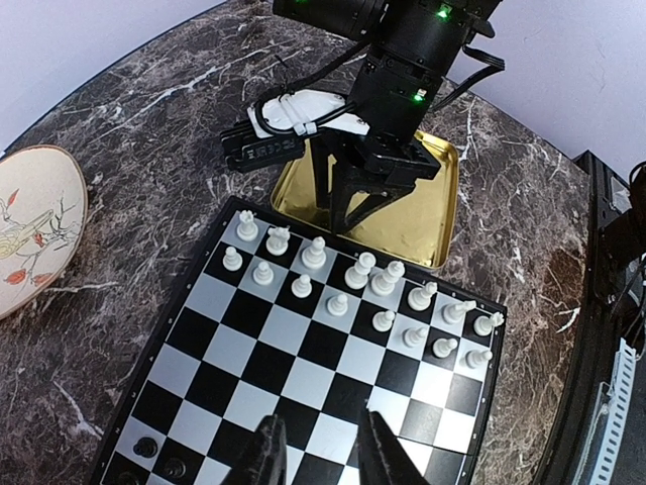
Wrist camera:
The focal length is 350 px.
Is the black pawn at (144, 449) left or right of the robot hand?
Left
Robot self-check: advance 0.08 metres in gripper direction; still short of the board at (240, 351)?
Yes
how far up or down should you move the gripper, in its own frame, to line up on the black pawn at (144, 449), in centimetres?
Down: 12.4 centimetres
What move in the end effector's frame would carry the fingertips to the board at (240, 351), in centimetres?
Left: 5.8 centimetres; down: 8.5 centimetres; forward: 12.9 centimetres
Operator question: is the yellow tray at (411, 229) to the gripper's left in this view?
No
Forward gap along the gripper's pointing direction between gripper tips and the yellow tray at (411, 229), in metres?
0.247 metres
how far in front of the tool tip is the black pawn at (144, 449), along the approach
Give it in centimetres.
5.6 centimetres
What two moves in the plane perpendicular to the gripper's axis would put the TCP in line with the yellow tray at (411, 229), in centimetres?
Right: 9.1 centimetres; down: 3.5 centimetres
